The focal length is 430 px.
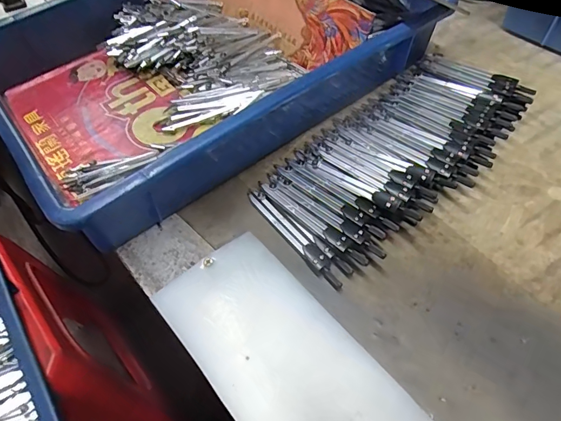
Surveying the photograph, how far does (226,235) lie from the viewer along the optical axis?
0.360 meters

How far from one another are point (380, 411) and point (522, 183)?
238mm

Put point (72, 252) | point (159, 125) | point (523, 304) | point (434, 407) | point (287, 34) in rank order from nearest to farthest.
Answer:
point (434, 407)
point (523, 304)
point (159, 125)
point (287, 34)
point (72, 252)

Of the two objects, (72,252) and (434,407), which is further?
(72,252)

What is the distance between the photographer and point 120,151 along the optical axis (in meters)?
0.407

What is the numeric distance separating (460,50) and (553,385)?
1.161ft

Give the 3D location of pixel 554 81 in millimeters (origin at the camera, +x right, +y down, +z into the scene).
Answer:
(284, -134, 453)

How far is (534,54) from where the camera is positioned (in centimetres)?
47.9

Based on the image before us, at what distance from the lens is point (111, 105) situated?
1.433 ft

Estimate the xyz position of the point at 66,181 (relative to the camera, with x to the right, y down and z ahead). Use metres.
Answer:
(-0.190, -0.026, 0.376)

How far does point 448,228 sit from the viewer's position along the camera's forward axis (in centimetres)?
36.5

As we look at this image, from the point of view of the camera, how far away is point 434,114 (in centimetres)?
40.2

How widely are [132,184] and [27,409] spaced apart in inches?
10.38

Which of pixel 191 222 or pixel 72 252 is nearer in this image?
pixel 191 222

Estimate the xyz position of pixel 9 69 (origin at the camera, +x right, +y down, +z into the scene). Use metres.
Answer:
(-0.275, -0.143, 0.421)

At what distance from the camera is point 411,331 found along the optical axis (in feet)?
1.038

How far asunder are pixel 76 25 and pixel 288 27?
0.235 metres

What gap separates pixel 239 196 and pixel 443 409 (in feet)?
0.718

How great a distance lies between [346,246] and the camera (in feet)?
1.092

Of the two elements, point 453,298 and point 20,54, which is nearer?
point 453,298

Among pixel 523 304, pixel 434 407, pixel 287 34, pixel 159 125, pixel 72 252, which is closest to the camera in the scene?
pixel 434 407

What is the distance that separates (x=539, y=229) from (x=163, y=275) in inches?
12.02

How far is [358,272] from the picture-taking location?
34.2 centimetres
